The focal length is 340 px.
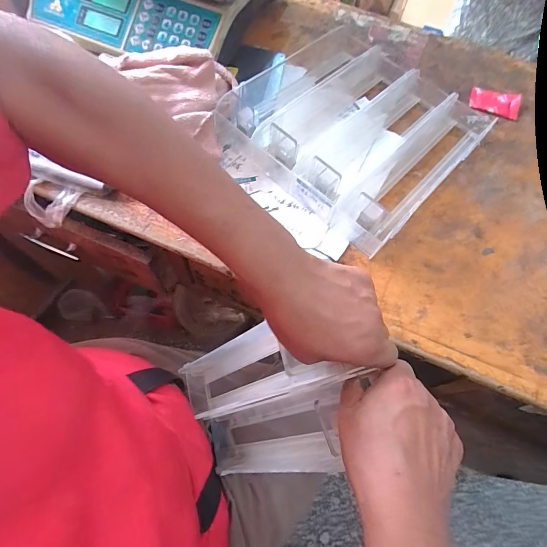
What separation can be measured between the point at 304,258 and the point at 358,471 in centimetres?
13.9

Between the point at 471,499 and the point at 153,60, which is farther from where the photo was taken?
the point at 471,499

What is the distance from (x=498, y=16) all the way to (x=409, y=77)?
157.7 cm

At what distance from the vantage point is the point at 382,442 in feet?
0.689

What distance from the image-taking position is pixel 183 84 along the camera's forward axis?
1.332 ft

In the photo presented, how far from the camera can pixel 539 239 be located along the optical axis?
0.427 metres

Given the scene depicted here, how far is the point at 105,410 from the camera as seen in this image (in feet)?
0.793

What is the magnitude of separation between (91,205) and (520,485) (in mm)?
1326

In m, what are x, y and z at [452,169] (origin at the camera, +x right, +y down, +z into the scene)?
(0.252, -0.147, 0.475)

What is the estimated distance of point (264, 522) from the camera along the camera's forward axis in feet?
1.292

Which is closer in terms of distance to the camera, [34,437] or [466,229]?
[34,437]

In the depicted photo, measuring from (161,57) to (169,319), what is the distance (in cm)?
71.3

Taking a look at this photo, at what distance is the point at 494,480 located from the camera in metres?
1.001

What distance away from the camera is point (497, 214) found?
0.438m

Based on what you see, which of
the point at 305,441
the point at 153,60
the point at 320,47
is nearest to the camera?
the point at 305,441

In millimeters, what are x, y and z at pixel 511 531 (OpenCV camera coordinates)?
(667, 722, 944)

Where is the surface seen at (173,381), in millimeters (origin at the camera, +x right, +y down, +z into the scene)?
(-123, 132, 412)

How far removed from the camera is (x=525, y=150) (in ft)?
1.648

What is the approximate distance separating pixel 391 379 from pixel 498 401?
11.46 inches

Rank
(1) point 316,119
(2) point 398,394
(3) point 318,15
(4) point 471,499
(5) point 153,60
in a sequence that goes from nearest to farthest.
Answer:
(2) point 398,394 < (5) point 153,60 < (1) point 316,119 < (3) point 318,15 < (4) point 471,499

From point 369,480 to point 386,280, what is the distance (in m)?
0.228

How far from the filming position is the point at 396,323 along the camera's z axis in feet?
1.190

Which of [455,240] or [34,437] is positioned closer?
[34,437]
